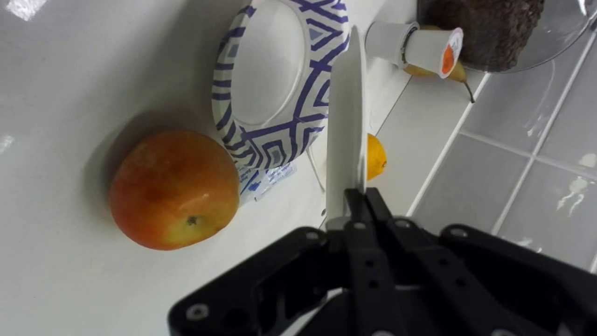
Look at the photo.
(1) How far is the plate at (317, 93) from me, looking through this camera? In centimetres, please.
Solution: Approximately 34.0cm
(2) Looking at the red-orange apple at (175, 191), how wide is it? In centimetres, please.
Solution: Approximately 7.4cm
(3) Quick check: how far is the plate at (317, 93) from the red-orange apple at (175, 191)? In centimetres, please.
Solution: Approximately 19.1cm
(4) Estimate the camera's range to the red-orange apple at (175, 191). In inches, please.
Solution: Approximately 7.7in
